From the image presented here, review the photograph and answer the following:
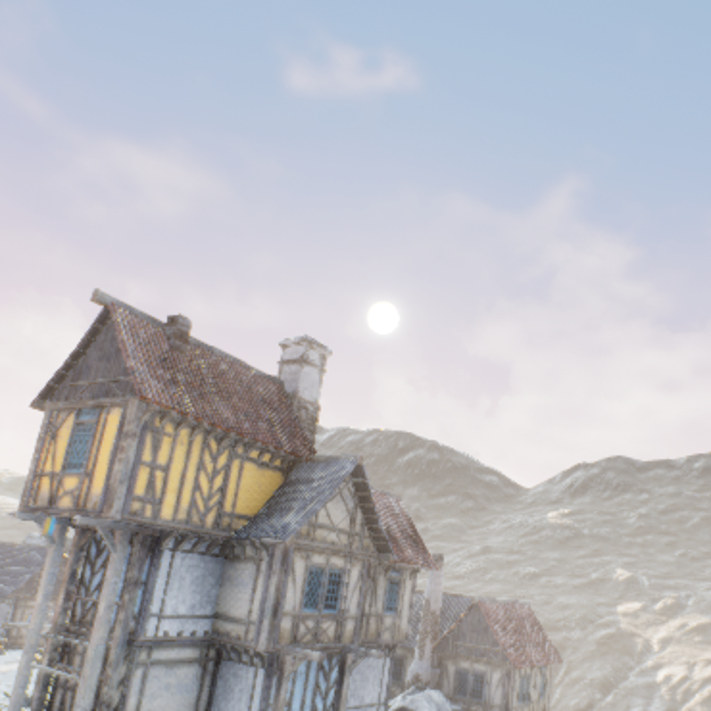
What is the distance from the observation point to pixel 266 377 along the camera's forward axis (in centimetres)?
2312

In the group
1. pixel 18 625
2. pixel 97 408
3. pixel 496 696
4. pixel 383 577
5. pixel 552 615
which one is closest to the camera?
pixel 97 408

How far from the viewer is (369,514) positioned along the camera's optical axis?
20.1m

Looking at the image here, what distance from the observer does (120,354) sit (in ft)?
59.2

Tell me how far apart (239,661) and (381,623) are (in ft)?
20.4

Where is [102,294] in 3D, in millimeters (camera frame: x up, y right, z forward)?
(1388, -6747, 18514)

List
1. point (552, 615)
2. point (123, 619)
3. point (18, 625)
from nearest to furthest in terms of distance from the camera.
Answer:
point (123, 619) < point (18, 625) < point (552, 615)

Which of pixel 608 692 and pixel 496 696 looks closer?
pixel 496 696

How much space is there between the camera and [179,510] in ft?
56.0

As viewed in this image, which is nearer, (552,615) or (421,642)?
(421,642)

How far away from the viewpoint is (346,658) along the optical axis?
1830 centimetres

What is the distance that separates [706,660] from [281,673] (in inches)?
2271

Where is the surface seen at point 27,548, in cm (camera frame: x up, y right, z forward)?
(-1306, -2102, 4207)

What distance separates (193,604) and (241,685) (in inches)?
108

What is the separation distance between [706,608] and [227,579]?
7238cm

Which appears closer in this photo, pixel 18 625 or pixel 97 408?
pixel 97 408

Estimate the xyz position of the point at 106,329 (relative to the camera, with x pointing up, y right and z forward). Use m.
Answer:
(0.47, -6.84, 18.86)

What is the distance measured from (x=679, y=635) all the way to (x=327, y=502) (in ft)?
205

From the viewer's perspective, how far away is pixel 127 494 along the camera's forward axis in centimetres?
1591

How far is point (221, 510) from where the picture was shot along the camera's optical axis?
18.2 metres

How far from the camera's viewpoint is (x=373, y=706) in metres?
21.8

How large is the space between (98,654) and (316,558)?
6.08 metres

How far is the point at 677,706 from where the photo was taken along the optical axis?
47.3m
